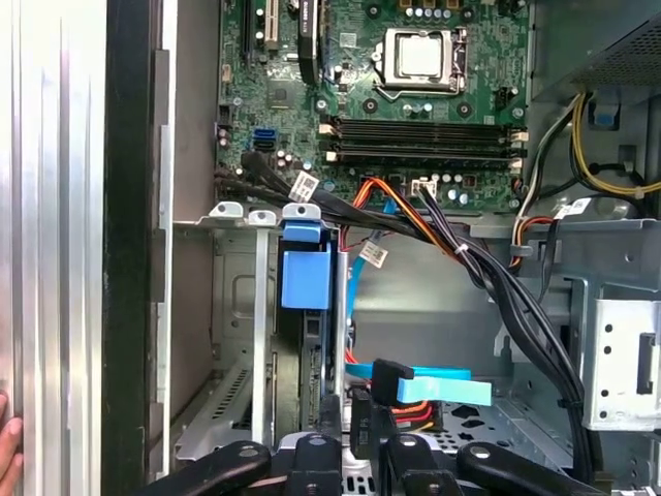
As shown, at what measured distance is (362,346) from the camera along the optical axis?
0.35m

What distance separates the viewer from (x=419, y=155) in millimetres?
317

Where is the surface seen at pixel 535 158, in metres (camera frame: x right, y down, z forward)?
(0.166, -0.076, 0.330)

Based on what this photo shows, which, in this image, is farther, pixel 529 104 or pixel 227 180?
pixel 529 104

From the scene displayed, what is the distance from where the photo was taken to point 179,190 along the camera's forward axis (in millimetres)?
232

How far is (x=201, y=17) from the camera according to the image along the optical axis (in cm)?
27.8

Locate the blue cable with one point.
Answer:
(434, 391)

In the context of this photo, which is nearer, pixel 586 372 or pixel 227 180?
pixel 586 372

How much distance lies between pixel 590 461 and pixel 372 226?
17.8cm

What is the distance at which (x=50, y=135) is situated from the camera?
0.34 m

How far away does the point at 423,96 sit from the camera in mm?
323

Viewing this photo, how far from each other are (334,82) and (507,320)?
21.7 centimetres

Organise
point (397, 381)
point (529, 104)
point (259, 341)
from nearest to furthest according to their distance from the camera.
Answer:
point (397, 381) → point (259, 341) → point (529, 104)

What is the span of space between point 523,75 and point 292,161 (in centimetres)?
19.7

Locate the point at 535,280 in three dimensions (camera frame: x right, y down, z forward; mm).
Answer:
(143, 19, 284)

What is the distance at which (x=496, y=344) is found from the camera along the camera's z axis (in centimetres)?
28.9

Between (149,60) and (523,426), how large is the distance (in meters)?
0.30

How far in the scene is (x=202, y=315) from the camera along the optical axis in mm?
306
